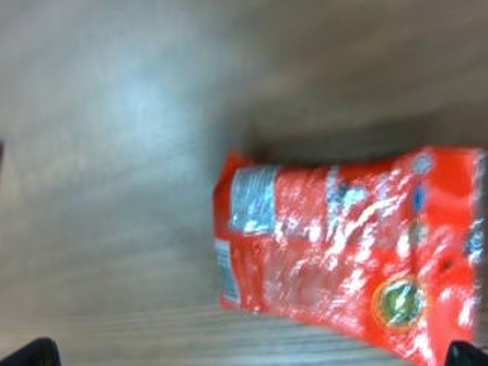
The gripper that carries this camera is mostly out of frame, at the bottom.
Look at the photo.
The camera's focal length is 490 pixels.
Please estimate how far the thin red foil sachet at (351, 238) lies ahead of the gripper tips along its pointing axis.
Around 14.7 cm
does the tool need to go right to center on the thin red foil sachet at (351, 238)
Yep
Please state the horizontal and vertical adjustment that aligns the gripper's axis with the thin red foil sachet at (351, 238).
5.1 cm to the right; 5.9 cm down
